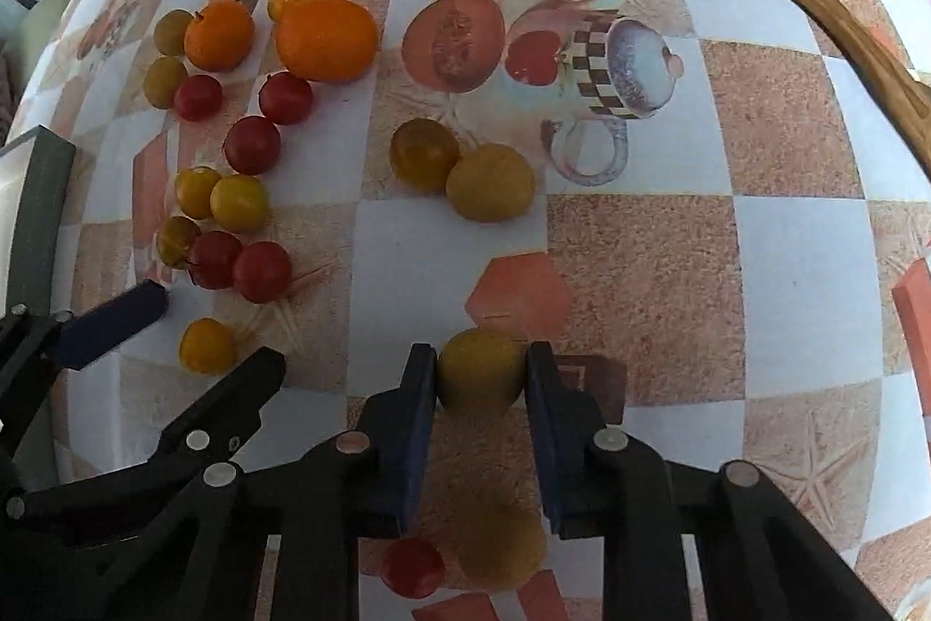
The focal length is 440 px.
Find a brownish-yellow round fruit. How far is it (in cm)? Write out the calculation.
Location: (490, 185)
Endpoints: (454, 209), (527, 164)
Span in the image = sqrt((527 - 454)^2 + (209 - 164)^2) = 86 px
Physical span ≈ 2.5 cm
Distance from the camera = focal length * physical span / span in the image = 440 * 2.5 / 86 = 12.8 cm
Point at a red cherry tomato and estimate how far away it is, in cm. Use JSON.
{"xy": [410, 562], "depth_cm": 10.5}
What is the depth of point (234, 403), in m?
0.109
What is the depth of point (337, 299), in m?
0.142
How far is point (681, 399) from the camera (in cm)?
11.7
